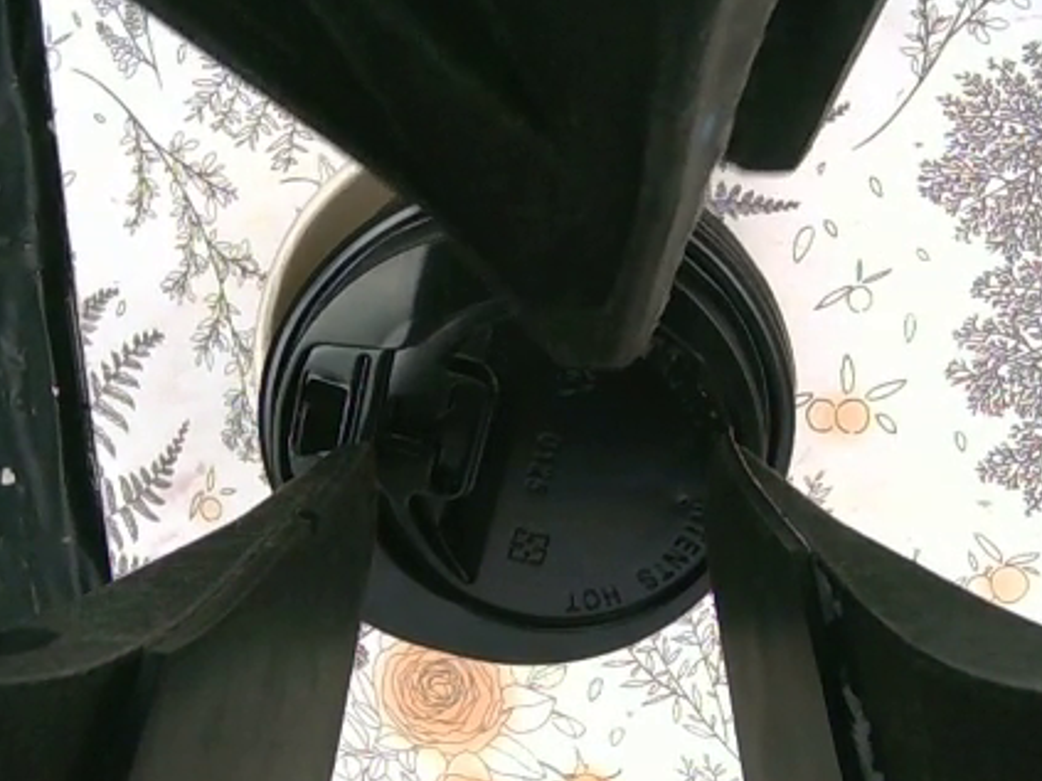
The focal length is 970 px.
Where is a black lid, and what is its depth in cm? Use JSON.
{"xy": [543, 489], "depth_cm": 15.5}
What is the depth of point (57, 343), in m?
0.306
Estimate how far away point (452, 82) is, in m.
0.086
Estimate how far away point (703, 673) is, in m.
0.276
